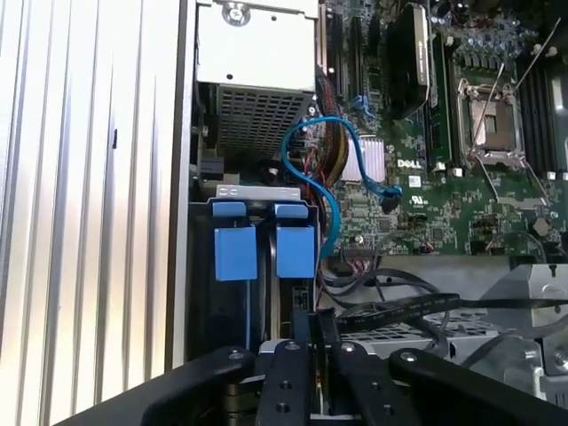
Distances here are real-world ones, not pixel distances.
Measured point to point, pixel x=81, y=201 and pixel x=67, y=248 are 42 millimeters apart.
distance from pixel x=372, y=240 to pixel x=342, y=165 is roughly 97 millimeters
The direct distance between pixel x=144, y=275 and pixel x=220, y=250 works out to 168 millimeters.
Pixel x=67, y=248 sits 299 millimeters from the camera.
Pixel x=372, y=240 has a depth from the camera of 337 millimeters.
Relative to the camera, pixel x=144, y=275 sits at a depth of 310 millimeters.
